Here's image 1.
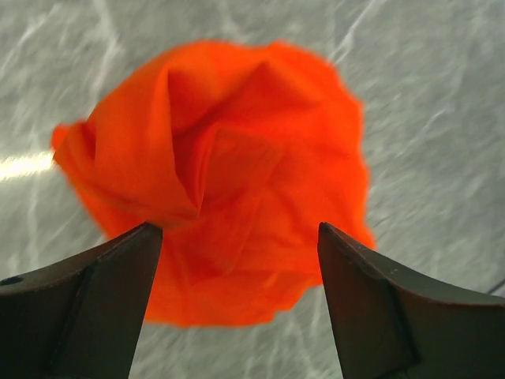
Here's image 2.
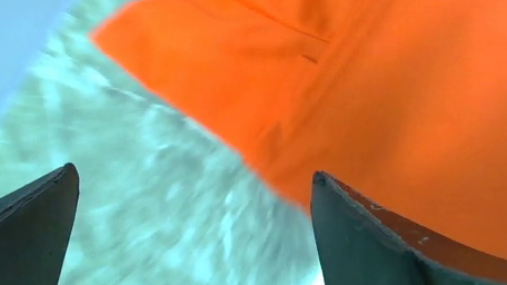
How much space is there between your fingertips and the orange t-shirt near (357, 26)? Right now, the orange t-shirt near (357, 26) is 17.4 cm from the gripper tips.
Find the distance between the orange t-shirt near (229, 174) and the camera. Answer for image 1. Relative to the camera, the orange t-shirt near (229, 174) sits at a depth of 25.8 cm.
